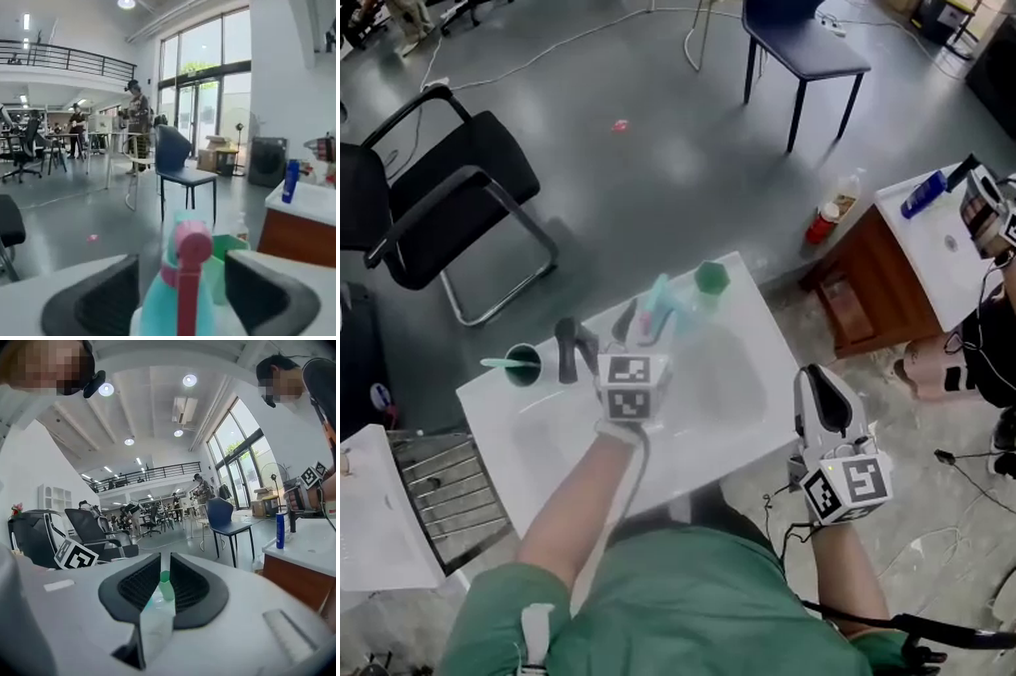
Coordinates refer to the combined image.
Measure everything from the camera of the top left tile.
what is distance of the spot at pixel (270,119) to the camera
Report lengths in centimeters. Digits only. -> 285.6
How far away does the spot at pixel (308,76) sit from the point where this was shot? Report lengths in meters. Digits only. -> 2.222
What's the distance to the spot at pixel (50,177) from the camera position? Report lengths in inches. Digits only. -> 91.7
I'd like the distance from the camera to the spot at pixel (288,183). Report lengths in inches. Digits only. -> 23.0
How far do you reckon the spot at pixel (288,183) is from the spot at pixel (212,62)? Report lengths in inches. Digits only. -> 169.7
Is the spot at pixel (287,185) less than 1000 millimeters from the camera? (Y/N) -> Y
